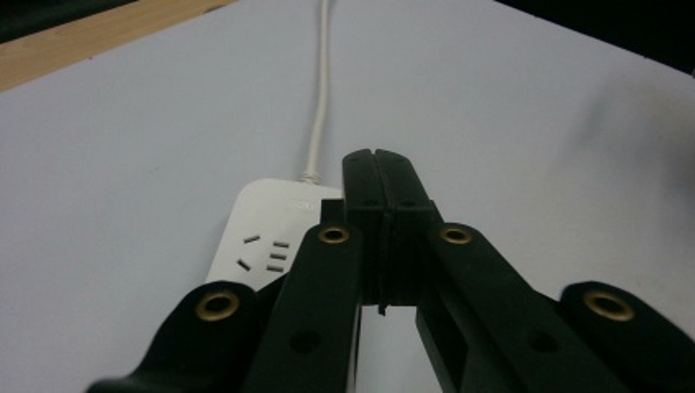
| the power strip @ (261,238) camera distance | 17.5 cm. |
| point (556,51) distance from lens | 39.5 cm. |
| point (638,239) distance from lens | 24.2 cm. |
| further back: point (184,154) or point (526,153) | Point (526,153). |
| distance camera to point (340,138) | 27.2 cm. |
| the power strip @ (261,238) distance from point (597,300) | 14.2 cm. |
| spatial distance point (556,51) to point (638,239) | 24.8 cm. |
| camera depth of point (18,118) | 24.9 cm. |
